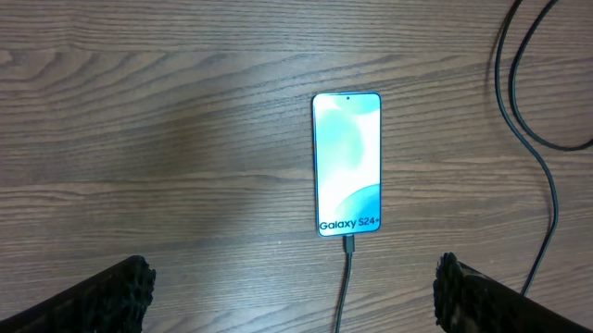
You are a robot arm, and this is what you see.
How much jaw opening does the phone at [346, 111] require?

Approximately 7.5 cm

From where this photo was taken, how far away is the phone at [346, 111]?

Approximately 31.9 cm

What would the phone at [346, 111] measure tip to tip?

Approximately 15.7 cm

